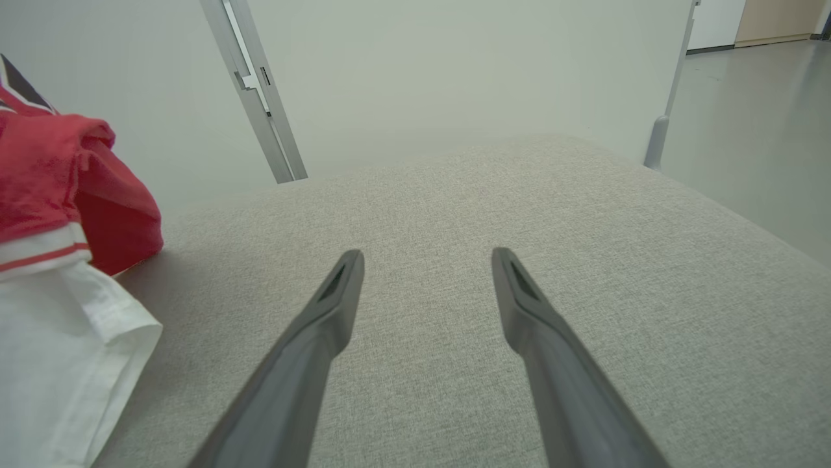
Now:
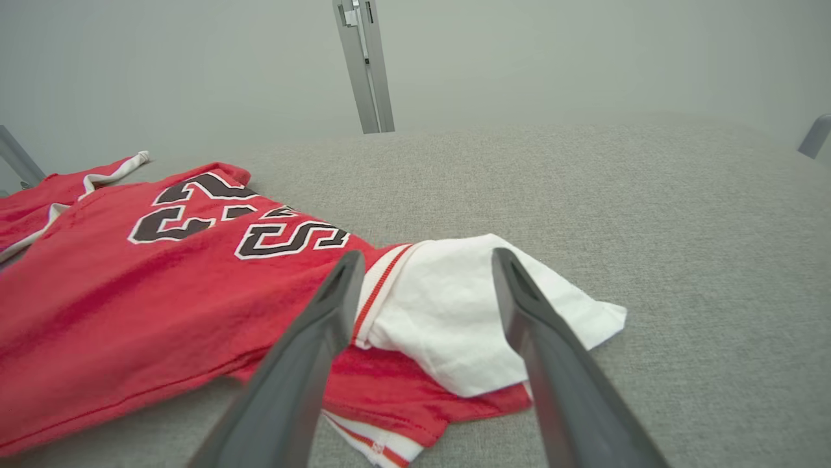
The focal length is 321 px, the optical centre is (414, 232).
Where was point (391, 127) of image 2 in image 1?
[303, 174]
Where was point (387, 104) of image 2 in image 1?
[295, 153]
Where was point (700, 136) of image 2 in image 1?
[537, 153]
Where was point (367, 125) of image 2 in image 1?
[279, 175]
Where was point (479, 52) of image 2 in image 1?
[371, 100]
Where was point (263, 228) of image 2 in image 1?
moved
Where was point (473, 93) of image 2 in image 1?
[373, 135]
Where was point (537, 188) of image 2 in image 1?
[407, 213]
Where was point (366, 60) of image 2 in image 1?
[268, 113]
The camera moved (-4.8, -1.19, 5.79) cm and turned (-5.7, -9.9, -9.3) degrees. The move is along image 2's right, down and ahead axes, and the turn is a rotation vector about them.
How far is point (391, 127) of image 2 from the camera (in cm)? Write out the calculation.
Same point in image 1: (303, 174)
Lens distortion: small
Without the rotation = (303, 174) rotated by (5.7, 9.9, 9.3) degrees = (373, 131)
Disparity in x = 373 - 391 = -18 px
Pixels from centre = 373 - 414 = -41 px
Depth = (focal length * move right - pixels from centre * move ahead) / disparity = (321 * (-4.8) - (-41) * 5.79) / (-18) = (-1540.8 - (-237.39)) / (-18) = -1303.41 / (-18) = 72.4 cm
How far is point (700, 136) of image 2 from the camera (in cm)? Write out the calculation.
Same point in image 1: (537, 153)
Lens distortion: too large to triangulate
Depth: about 33.5 cm
